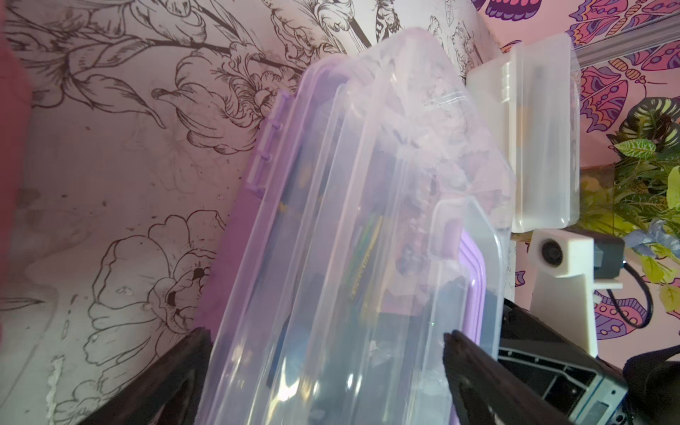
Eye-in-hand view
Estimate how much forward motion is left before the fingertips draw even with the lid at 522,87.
325 millimeters
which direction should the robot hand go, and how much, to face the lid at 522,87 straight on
right: 286 millimeters, up: 78 millimeters
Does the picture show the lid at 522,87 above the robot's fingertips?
yes
